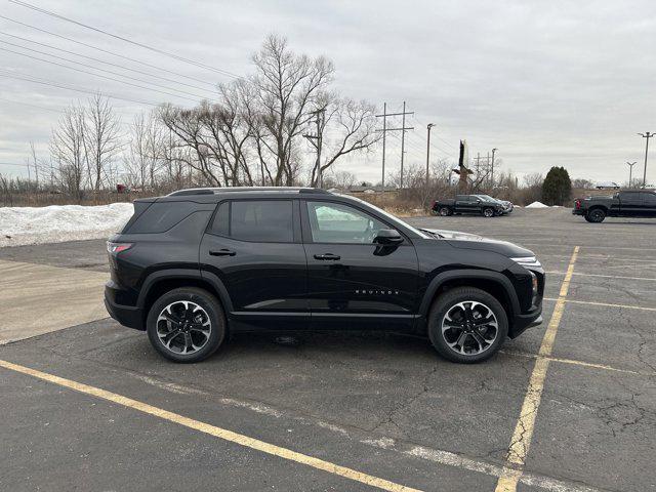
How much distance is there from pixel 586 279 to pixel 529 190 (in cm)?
6489

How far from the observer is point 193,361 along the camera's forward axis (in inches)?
189

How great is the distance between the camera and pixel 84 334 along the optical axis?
19.0 feet

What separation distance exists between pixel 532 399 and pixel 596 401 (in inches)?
20.0

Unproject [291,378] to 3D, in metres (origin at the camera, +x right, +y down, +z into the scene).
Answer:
(-0.34, 1.24, 4.41)

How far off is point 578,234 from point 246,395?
63.5 feet

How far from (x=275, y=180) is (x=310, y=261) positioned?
152ft

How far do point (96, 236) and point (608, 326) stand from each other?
1659cm

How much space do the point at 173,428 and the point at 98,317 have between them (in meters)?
3.70

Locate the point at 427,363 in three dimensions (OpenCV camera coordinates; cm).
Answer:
(101, 118, 477)

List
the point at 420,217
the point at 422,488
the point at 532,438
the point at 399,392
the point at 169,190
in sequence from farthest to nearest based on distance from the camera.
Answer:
the point at 169,190, the point at 420,217, the point at 399,392, the point at 532,438, the point at 422,488

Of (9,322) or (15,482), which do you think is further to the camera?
(9,322)

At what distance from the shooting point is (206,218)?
4.88 m

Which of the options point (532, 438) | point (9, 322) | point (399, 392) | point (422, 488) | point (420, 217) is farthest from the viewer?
point (420, 217)

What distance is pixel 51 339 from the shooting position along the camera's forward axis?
18.5 feet

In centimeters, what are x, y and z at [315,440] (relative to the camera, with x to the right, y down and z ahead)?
(-9, 137, 334)

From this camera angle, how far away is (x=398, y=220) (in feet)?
16.2

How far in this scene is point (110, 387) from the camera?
4230mm

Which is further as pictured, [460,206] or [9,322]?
[460,206]

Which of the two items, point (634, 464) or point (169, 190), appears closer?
point (634, 464)

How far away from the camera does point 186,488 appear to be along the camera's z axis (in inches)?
110

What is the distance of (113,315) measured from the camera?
4.96 metres

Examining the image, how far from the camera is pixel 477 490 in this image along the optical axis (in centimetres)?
278
